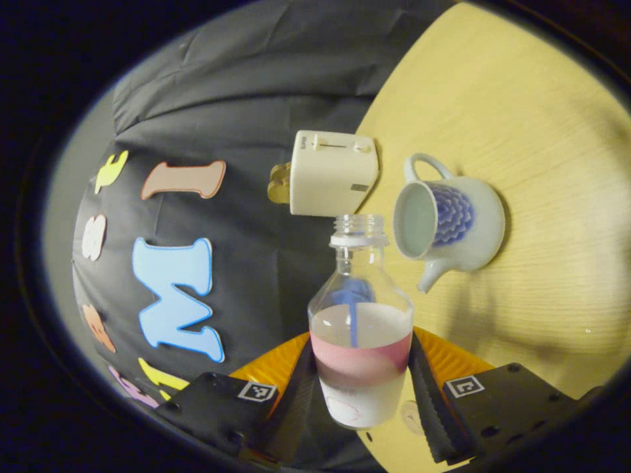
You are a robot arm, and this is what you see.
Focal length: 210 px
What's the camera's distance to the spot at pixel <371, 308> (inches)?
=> Roughly 3.7 in from the viewpoint.
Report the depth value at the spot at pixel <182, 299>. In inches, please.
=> Depth: 17.8 in.
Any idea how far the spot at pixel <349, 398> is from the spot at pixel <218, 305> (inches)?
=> Roughly 18.2 in.
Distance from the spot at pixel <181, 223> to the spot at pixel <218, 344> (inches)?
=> Around 14.7 in.
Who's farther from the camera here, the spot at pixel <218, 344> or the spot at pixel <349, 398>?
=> Probably the spot at pixel <218, 344>.
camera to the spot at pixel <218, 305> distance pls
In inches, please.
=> Approximately 18.3 in.
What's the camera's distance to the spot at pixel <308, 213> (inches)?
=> Looks like 18.2 in.
